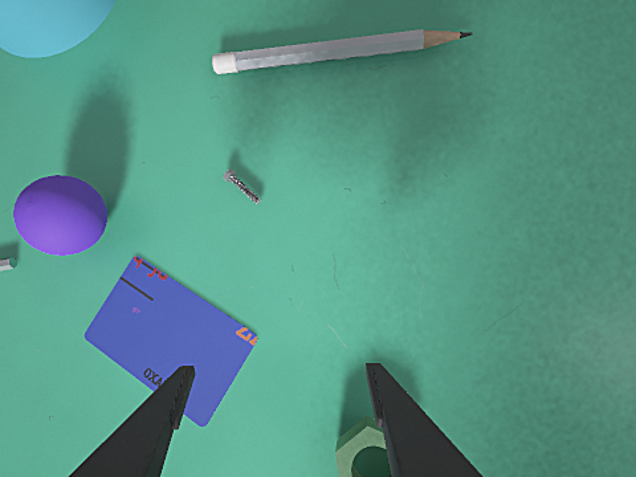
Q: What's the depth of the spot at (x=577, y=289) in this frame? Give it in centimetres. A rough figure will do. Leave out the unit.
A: 19
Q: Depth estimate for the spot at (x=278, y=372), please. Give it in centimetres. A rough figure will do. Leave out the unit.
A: 19
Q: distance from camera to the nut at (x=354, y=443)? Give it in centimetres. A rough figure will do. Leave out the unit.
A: 17
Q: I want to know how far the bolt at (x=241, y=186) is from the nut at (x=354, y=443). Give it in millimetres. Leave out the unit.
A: 137
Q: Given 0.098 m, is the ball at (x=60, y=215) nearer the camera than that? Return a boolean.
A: False
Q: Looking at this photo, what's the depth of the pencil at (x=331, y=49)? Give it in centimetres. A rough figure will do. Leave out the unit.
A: 21
